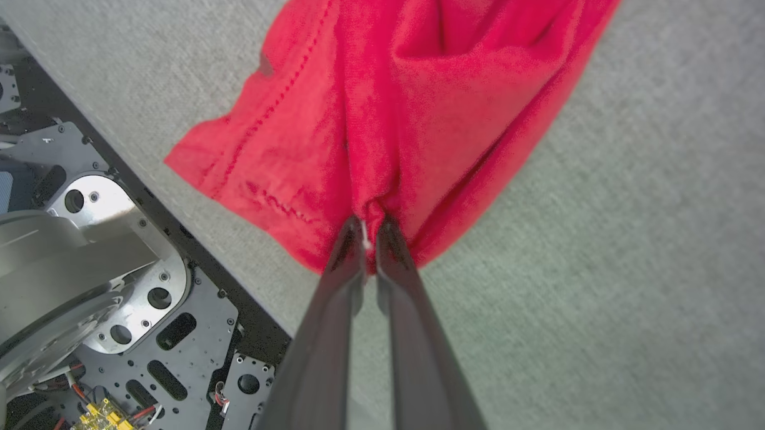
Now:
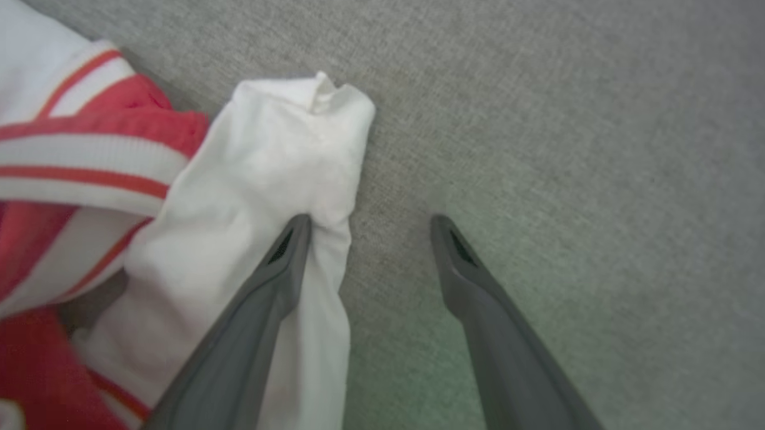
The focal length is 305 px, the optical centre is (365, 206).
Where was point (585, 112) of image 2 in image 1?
out of view
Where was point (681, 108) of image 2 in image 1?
out of view
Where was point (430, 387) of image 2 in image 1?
out of view
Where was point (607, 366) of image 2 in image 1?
out of view
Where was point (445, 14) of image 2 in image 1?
out of view
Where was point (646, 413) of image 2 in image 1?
out of view
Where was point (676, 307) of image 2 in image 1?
out of view
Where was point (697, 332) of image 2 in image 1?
out of view
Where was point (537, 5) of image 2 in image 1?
out of view
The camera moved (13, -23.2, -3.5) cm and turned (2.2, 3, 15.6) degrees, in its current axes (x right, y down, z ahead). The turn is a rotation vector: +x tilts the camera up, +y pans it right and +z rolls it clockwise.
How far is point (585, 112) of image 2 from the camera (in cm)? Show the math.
Same point in image 1: out of view, so can't triangulate
Depth by eye ≈ 10.3 cm
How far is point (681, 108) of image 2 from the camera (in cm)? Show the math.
Same point in image 1: out of view, so can't triangulate
Depth by eye ≈ 10.8 cm
